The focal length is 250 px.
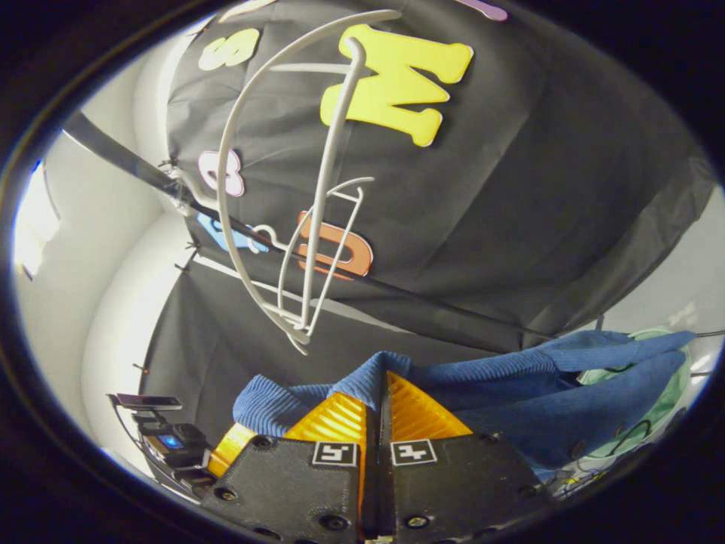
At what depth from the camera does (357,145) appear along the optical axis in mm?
521

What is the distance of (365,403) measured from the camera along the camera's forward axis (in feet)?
0.32

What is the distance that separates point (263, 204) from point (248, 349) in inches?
27.35

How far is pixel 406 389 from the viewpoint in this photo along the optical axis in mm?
109

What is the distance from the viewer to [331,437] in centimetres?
7.0

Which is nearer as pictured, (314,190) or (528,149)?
(528,149)

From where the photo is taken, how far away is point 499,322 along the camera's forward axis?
2.819ft

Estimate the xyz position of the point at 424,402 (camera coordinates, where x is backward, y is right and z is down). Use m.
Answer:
(-0.095, 0.028, 0.069)

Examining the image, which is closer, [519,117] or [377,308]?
[519,117]

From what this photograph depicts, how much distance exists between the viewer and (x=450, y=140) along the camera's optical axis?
43.9 centimetres

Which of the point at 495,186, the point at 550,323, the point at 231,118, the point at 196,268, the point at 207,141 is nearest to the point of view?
the point at 231,118

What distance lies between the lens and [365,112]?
0.44m

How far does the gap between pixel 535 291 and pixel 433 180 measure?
553 mm

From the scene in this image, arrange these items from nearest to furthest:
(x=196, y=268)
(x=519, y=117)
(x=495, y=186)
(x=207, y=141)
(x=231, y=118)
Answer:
(x=231, y=118) → (x=519, y=117) → (x=495, y=186) → (x=207, y=141) → (x=196, y=268)

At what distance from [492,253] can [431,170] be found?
326mm

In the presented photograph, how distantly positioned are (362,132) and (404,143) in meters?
0.10

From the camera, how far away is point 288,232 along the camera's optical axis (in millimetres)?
838

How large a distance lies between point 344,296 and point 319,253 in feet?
0.83

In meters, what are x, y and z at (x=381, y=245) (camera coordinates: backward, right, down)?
(-0.758, 0.058, -0.093)

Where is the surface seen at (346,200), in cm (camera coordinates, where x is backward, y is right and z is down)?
(-66.6, -4.8, -23.1)

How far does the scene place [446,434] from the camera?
67mm

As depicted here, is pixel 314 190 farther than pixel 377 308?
No

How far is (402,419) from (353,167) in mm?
619
